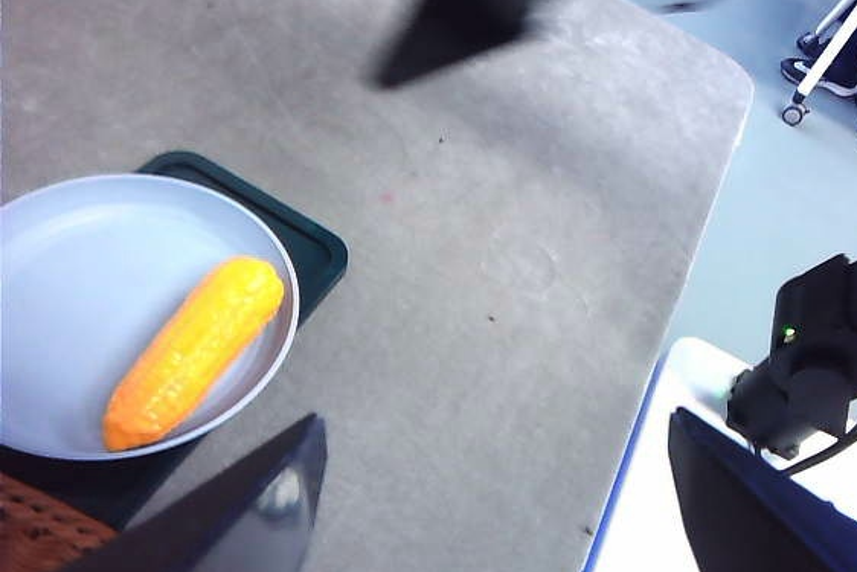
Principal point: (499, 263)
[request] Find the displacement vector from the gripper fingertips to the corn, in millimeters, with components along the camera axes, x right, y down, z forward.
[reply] (-176, 21, 275)
